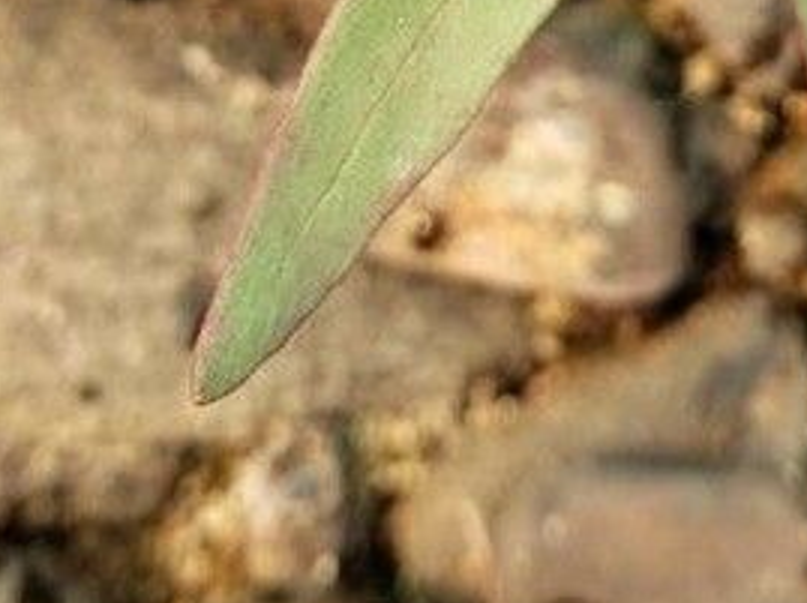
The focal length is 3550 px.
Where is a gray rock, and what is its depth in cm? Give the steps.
Pixel: (622, 424)
Opposite edges: (394, 538), (805, 346)
Apparent size = sqrt((805 - 394)^2 + (538 - 346)^2) = 454 px
Real size ≈ 4.5 cm
Distance from the camera = focal length * real size / apparent size = 3550 * 4.5 / 454 = 35.2 cm
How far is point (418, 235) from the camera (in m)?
0.347
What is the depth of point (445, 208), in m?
0.346
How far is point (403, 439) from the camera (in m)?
0.354
